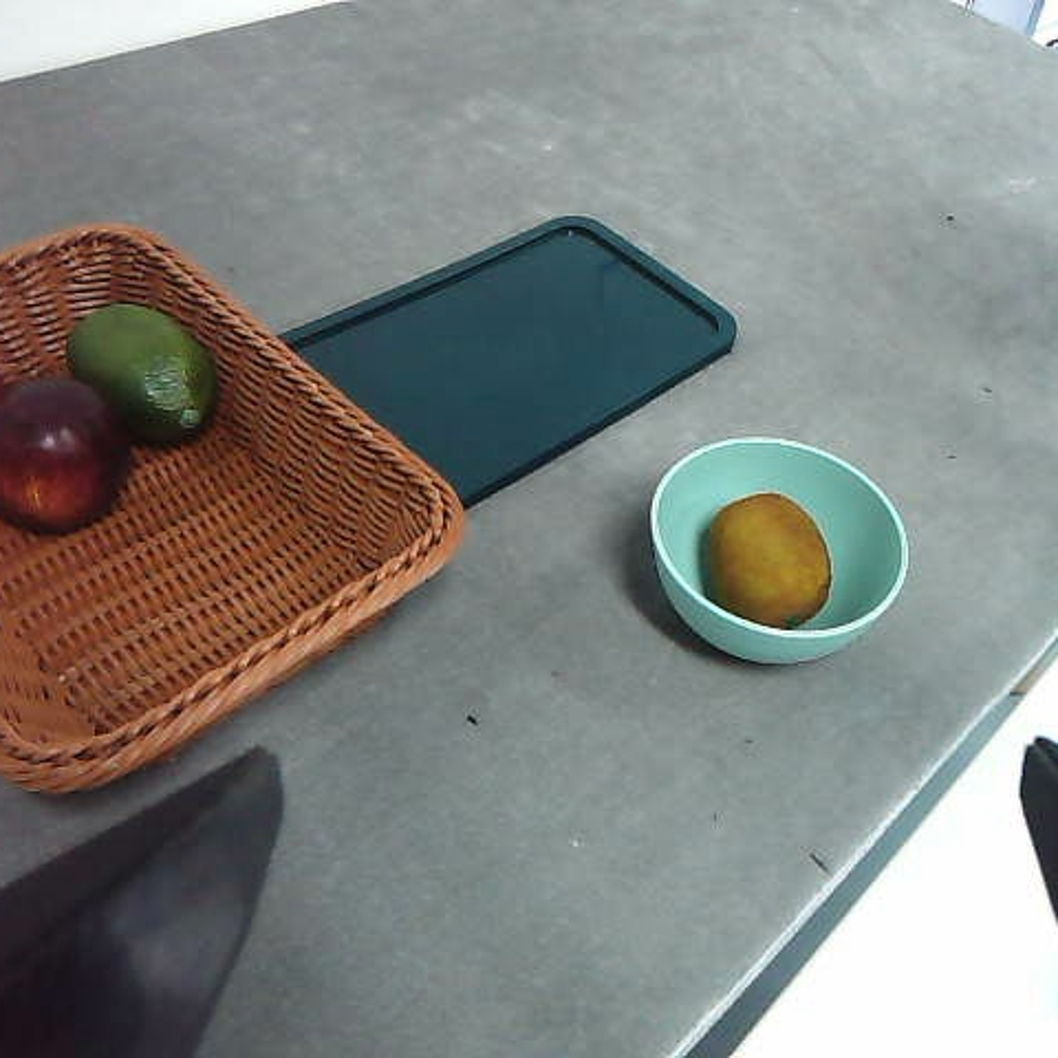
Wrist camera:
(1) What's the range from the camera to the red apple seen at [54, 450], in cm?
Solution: 42.5 cm
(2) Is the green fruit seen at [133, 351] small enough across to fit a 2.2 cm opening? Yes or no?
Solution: No
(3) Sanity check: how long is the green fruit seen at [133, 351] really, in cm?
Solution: 7.4 cm
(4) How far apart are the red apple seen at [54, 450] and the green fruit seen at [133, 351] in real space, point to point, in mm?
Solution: 66 mm
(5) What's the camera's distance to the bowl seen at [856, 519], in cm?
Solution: 49.9 cm
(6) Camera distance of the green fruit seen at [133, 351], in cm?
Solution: 46.7 cm
